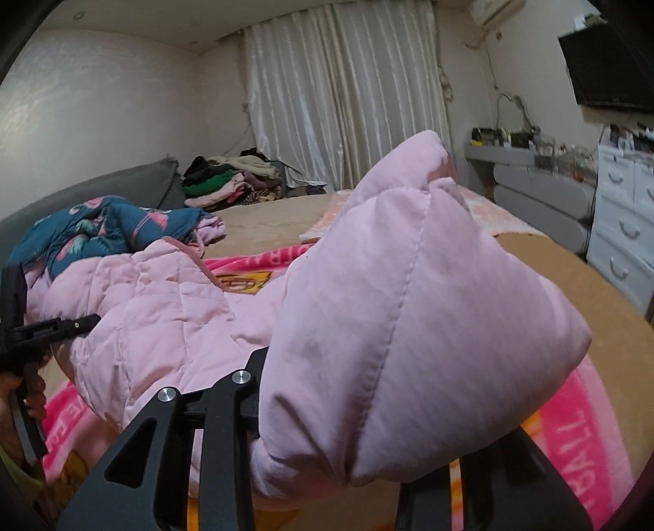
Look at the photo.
[request] Is the distance from the camera to the surface at (256, 335) greater than the distance to the surface at (279, 99)?
[reply] nope
[request] distance camera the surface at (237, 115)
[reply] 8 feet
[request] is the surface at (307, 378) behind the surface at (230, 187) depth-wise
[reply] nope
[request] How much distance separates the camera from the surface at (196, 196)?
[reply] 6 feet
